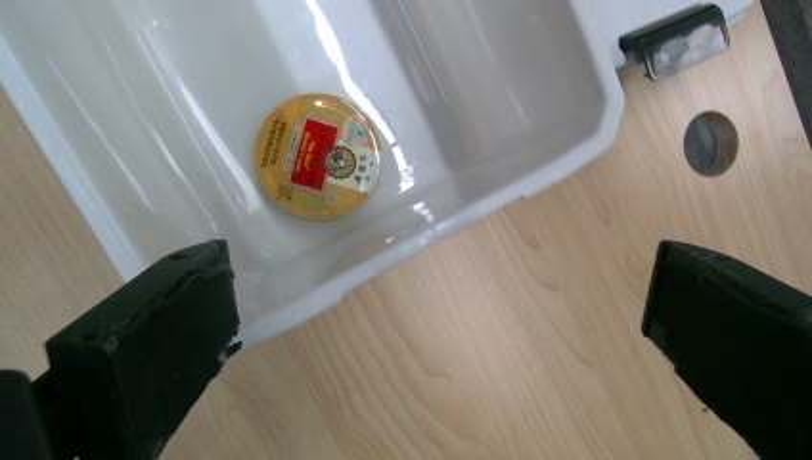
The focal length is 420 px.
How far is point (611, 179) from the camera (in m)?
0.296
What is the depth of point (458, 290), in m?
0.277
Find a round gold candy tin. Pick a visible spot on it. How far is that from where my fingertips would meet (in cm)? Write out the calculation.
Where the fingertips would meet: pixel (438, 253), depth ~ 11.2 cm
Round gold candy tin: pixel (316, 142), depth ~ 22.9 cm
Forward = object depth - fingertip depth = 22.9 - 11.2 = 11.7 cm
Right of the fingertips ~ -5.7 cm
Down from the fingertips ~ -5.4 cm
Distance = sqrt(forward**2 + right**2 + down**2) = sqrt(11.7**2 + (-5.7)**2 + (-5.4)**2) = 14.1 cm
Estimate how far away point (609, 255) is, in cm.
29.8
